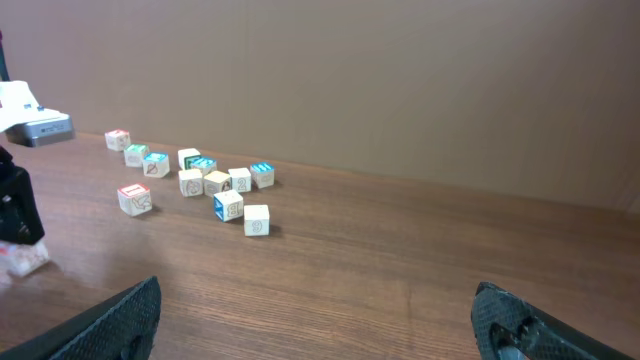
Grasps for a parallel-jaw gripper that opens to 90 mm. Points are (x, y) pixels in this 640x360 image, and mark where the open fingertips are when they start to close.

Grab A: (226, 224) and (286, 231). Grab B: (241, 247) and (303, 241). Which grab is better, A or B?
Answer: A

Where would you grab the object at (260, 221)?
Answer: [[226, 227], [285, 226]]

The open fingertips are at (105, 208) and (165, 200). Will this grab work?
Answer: Yes

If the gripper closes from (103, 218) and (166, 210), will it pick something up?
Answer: No

